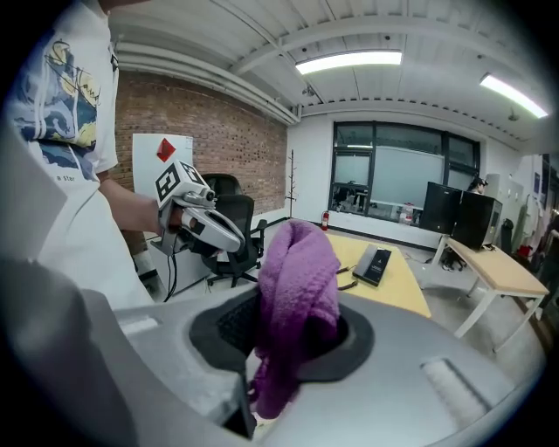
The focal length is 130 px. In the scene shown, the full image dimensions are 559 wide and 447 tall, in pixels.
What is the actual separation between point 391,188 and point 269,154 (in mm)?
2621

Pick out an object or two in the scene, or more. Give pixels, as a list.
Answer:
- fluffy purple cloth [300, 271]
- long white fluorescent ceiling strips [350, 62]

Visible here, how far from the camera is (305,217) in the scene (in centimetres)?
319.8

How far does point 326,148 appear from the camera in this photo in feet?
8.374

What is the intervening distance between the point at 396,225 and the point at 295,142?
2.829 m

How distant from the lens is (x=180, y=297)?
0.984 m

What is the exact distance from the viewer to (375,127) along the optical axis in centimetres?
207.5

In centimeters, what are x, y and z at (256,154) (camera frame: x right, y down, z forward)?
(-50.7, -122.2, 225.2)

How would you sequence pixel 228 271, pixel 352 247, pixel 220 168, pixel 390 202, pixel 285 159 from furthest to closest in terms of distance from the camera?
pixel 285 159 → pixel 390 202 → pixel 220 168 → pixel 228 271 → pixel 352 247

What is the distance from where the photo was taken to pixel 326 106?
215.8 cm

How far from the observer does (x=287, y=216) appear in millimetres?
3438

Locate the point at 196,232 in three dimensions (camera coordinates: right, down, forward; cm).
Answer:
(-12.4, 1.6, 16.8)

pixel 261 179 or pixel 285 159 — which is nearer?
pixel 261 179

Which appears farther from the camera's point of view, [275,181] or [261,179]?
[275,181]

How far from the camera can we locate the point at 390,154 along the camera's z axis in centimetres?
209.9

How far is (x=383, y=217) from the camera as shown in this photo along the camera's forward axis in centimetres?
248.1

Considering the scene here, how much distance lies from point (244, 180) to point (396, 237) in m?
3.123

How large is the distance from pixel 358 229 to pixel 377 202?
2.326 ft
